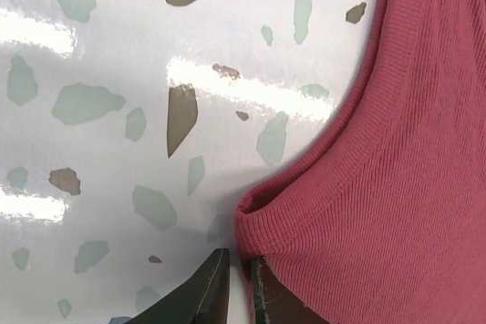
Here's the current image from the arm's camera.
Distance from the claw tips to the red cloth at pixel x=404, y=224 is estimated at 8.9 centimetres.
